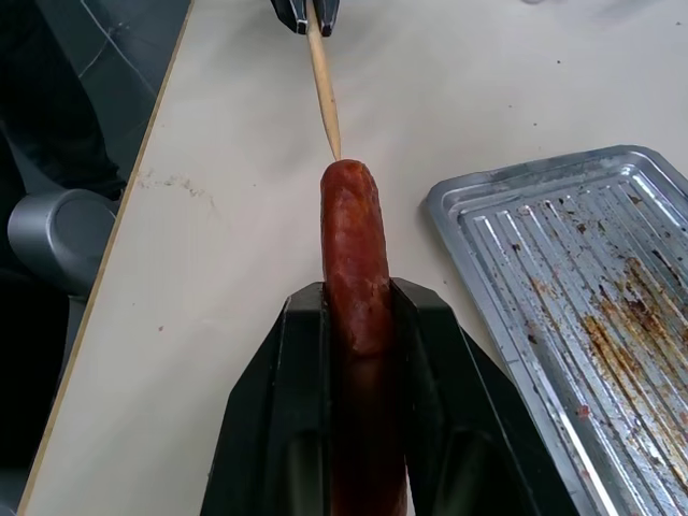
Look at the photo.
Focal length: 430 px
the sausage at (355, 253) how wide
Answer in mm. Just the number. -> 14
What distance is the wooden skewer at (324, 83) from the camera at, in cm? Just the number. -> 15.3
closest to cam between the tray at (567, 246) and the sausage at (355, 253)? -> sausage
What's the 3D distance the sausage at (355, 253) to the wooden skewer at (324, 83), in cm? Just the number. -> 8.7
